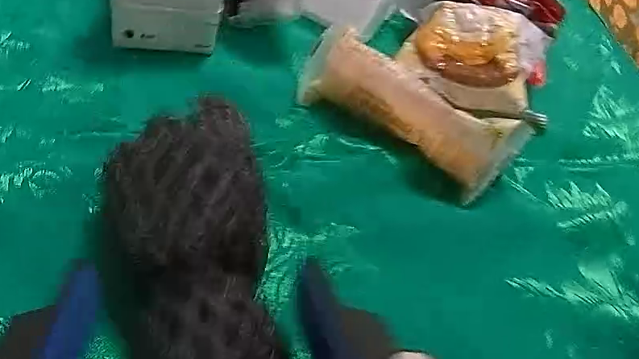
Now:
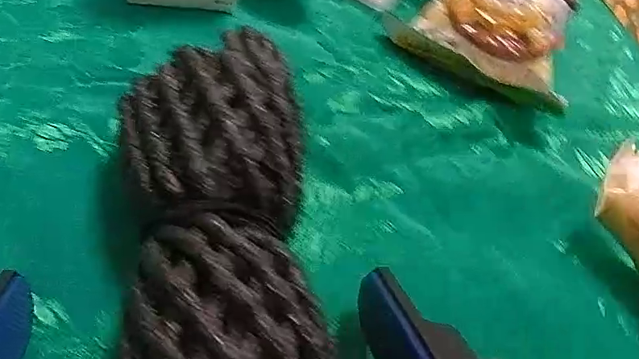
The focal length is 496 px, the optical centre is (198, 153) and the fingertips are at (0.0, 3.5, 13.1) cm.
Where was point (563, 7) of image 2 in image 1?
[539, 36]
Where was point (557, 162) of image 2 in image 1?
[522, 195]
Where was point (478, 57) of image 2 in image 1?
[450, 88]
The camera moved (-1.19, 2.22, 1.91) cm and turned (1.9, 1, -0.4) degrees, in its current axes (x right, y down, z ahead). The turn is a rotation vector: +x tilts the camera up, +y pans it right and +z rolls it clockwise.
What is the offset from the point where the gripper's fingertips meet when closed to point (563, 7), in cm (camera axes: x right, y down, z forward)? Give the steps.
Same point in image 1: (539, 36)
Lens distortion: too large to triangulate
Estimated depth ≈ 19.0 cm
Right of the camera ≈ 18.2 cm
Down from the camera ≈ -7.3 cm
From the fingertips = (right, down, depth) - fingertips = (18.2, -7.3, 19.0) - (0.0, 3.5, 13.1) = (18.2, -10.8, 5.9) cm
Between the fingers? no
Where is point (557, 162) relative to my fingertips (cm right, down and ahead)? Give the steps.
Same point in image 1: (522, 195)
Lens distortion: too large to triangulate
Estimated depth ≈ 17.7 cm
Right of the camera ≈ 15.8 cm
Down from the camera ≈ 0.4 cm
From the fingertips = (right, down, depth) - fingertips = (15.8, 0.4, 17.7) - (0.0, 3.5, 13.1) = (15.8, -3.1, 4.6) cm
Between the fingers? no
